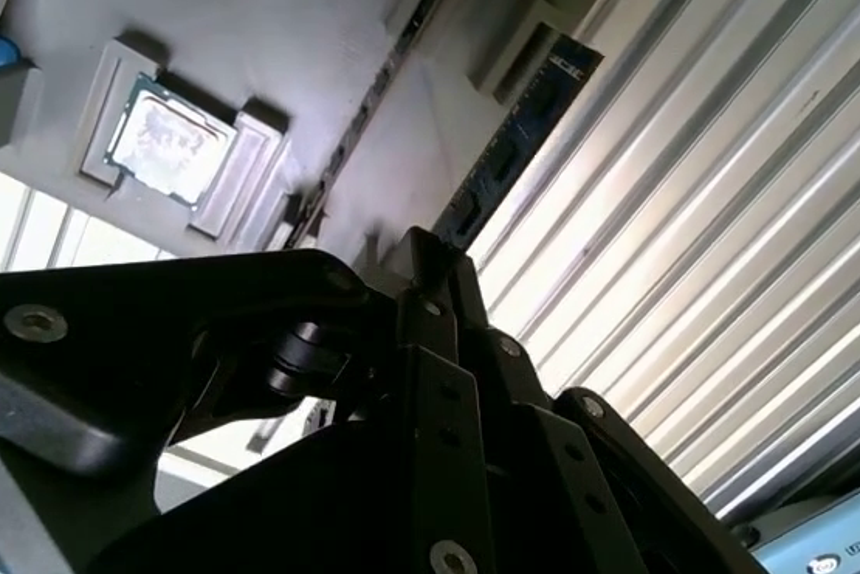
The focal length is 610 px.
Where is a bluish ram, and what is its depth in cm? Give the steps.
Pixel: (522, 131)
Endpoints: (446, 241), (583, 45)
Size in pixels = sqrt((583 - 446)^2 + (241 - 45)^2) = 239 px
True size: about 5.4 cm
Depth = focal length * true size / size in pixels = 610 * 5.4 / 239 = 13.8 cm
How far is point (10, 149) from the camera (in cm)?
23.0
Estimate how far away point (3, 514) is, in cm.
6.6
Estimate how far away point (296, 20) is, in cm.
21.1
